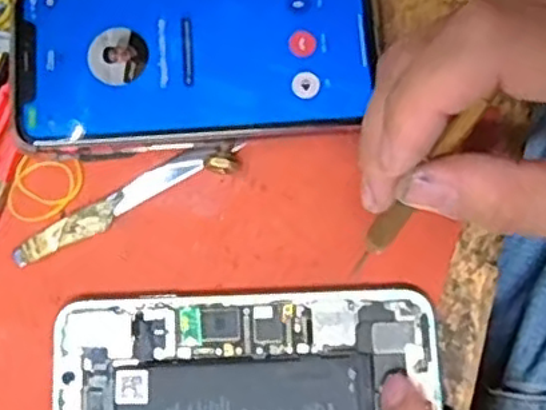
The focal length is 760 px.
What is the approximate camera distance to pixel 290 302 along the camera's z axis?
305mm

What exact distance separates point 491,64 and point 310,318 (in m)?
0.147

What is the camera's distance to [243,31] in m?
0.311

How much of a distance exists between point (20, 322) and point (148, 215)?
68 mm

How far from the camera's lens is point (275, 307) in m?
0.304

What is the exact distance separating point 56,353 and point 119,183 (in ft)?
0.240

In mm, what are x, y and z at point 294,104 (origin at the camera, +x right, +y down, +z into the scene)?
(8, -40, 306)

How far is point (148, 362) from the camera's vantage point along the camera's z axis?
302mm

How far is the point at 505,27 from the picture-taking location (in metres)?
0.184

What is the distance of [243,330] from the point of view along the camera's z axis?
30.3 centimetres

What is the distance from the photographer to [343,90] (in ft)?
1.004

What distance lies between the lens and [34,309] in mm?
310

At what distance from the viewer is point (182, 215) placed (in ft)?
1.039

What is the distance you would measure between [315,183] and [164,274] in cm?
7.2

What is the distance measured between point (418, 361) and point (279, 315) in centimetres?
5.5

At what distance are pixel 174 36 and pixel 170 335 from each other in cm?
12.1

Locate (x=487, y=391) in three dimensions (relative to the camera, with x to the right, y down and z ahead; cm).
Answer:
(11.8, 10.3, 43.4)

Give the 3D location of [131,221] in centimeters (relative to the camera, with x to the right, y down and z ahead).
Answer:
(-5.9, 0.7, 31.6)
